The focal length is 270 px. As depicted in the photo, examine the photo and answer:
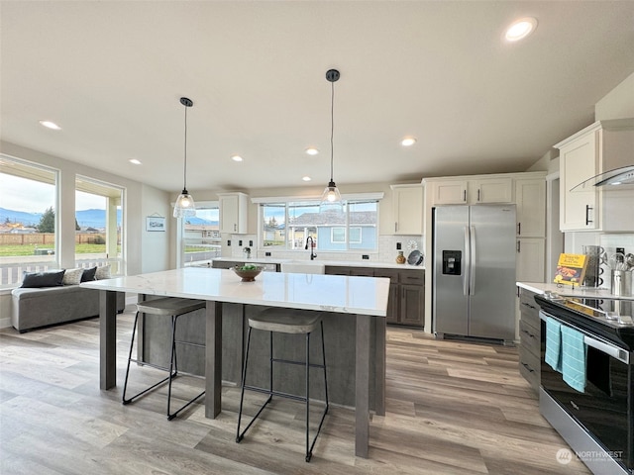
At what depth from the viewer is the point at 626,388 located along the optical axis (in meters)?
1.25

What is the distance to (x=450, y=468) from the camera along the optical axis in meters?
1.50

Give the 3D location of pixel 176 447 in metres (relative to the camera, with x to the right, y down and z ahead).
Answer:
(-0.85, 1.27, 1.62)

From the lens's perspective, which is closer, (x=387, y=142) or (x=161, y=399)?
(x=161, y=399)

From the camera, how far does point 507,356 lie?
9.94ft

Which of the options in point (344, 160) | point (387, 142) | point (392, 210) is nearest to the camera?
point (387, 142)

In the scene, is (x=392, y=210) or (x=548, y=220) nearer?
(x=548, y=220)

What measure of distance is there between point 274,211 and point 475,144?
3619mm

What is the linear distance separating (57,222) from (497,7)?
5.81 metres

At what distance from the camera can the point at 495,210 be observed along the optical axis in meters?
3.45

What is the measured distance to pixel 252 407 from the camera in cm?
204

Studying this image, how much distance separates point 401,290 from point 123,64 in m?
3.97

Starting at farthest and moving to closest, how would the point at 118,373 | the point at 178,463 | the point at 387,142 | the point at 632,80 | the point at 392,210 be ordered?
the point at 392,210 > the point at 387,142 > the point at 118,373 > the point at 632,80 > the point at 178,463

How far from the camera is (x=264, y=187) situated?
17.7 ft

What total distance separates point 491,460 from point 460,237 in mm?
2527

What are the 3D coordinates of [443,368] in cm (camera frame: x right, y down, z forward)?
(128, 133, 271)

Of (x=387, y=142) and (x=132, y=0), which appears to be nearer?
(x=132, y=0)

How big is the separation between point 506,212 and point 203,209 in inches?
220

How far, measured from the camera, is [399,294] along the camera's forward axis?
398 centimetres

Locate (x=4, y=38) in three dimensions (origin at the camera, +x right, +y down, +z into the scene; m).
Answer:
(-2.16, -1.38, 1.85)

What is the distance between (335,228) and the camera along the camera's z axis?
16.8 ft

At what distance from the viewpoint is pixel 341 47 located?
178 cm

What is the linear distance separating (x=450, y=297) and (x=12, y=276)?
612cm
